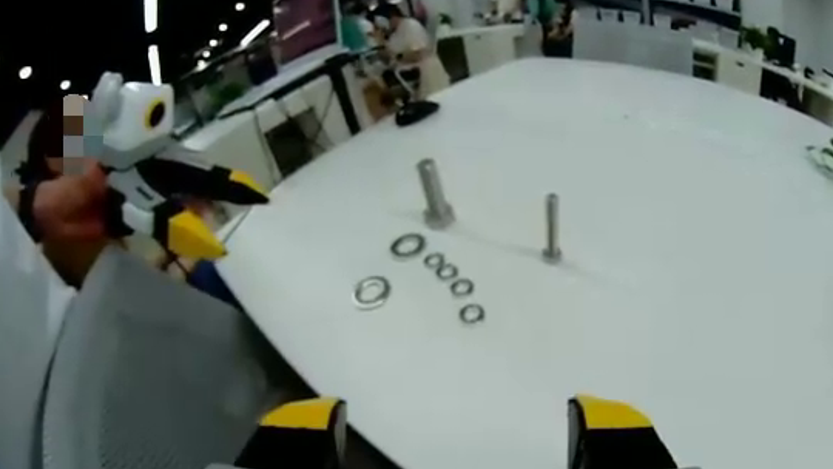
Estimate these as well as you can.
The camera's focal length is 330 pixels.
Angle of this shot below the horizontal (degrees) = 36 deg
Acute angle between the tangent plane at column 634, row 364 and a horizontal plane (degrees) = 0 deg
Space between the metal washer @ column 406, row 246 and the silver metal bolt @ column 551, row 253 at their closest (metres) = 0.115 metres
